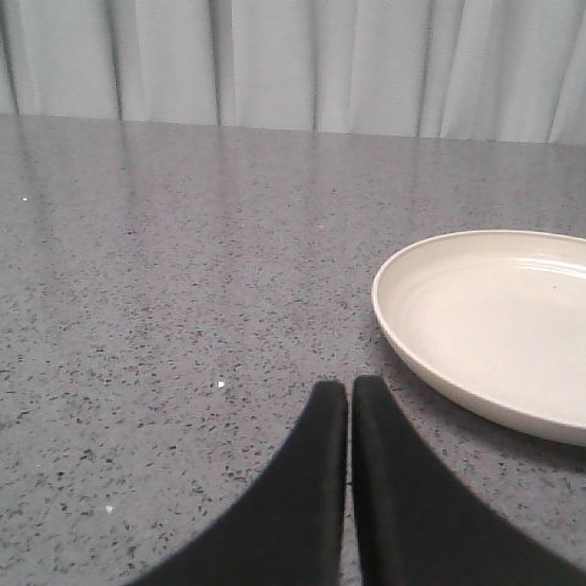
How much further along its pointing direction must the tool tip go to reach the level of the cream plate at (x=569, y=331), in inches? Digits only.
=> 7.8
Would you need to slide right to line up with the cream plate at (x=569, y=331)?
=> Yes
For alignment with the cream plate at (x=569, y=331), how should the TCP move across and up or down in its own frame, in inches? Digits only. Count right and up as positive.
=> [5.0, -3.4]
